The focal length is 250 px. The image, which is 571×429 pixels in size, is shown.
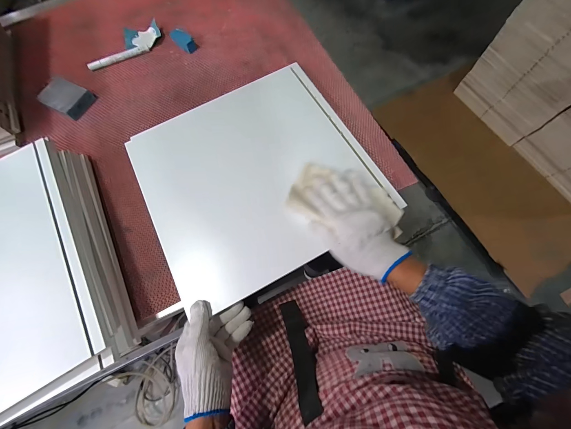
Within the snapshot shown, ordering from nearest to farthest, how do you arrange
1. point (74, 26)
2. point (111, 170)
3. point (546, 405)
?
point (546, 405)
point (111, 170)
point (74, 26)

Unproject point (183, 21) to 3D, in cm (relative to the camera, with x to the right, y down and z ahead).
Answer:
(-25.6, -48.6, 61.8)

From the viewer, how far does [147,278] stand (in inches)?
16.41

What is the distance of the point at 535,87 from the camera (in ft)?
2.842

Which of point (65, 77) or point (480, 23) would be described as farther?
point (480, 23)

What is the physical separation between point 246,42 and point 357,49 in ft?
3.712

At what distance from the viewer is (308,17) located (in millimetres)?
1520

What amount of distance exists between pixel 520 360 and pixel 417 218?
984 mm

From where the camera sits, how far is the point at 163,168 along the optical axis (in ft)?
1.540

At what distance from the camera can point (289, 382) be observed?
0.404m

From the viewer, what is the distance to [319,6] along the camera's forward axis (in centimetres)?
156.6

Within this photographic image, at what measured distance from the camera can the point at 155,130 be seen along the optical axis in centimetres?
48.8

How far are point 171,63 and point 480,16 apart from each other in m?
1.774

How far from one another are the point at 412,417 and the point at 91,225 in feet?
1.640

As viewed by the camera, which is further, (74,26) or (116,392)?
(116,392)

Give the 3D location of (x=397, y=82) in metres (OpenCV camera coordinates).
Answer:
(0.610, -0.718, 1.336)

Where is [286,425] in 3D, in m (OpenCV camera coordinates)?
(0.001, 0.303, 0.352)

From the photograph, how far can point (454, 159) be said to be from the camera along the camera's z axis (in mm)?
1128

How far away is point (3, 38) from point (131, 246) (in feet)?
2.225

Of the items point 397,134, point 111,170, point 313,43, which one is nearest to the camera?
point 111,170

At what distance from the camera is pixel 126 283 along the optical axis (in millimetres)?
408

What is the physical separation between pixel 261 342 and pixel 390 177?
377 millimetres

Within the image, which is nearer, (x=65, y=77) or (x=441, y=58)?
(x=65, y=77)
